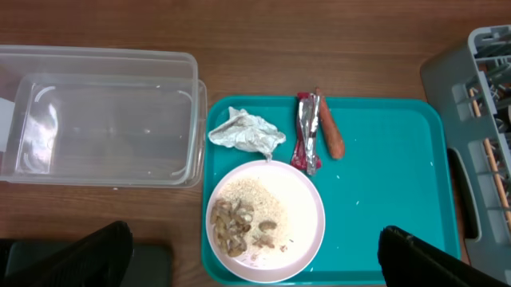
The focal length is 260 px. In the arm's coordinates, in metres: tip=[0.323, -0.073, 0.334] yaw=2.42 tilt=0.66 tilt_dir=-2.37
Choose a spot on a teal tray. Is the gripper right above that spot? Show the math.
Teal tray: pixel (384, 187)
Where the gripper would land: (242, 207)
Offset right in the image ≈ 0.241 m
Offset up in the image ≈ 0.032 m
Image right, in the arm's axes = (cos(yaw), sin(yaw)) = (cos(2.42), sin(2.42)) = (-0.751, 0.661)
Image up, in the arm's axes = (-sin(yaw), cos(yaw)) = (-0.661, -0.751)
Move = offset right · image right + offset up · image up = 0.241 · (-0.751, 0.661) + 0.032 · (-0.661, -0.751) = (-0.202, 0.135) m
Goal = tip + move = (0.323, -0.073) + (-0.202, 0.135) = (0.121, 0.062) m
Length of the move = √((-0.202)² + 0.135²) = 0.243 m
Lined up (within 0.02 m)? 0.243 ≥ 0.02, so no
